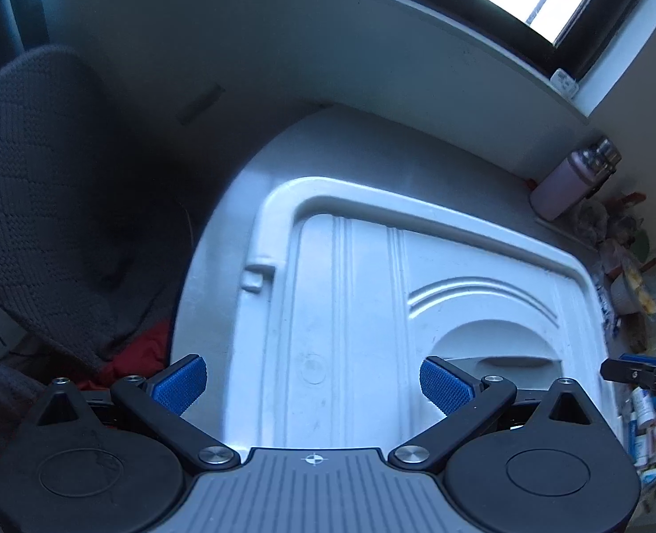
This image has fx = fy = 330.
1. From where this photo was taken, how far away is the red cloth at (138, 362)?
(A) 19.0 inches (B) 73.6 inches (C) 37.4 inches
(A) 19.0 inches
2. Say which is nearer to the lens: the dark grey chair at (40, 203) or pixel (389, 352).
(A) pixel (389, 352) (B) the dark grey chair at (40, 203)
(A) pixel (389, 352)
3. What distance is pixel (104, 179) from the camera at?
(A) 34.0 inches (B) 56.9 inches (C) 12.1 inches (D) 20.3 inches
(D) 20.3 inches
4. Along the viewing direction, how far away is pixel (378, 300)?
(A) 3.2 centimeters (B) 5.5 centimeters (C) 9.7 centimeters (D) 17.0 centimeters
(D) 17.0 centimeters
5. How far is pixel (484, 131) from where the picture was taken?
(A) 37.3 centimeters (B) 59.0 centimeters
(B) 59.0 centimeters
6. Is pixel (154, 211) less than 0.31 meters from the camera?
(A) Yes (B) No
(B) No
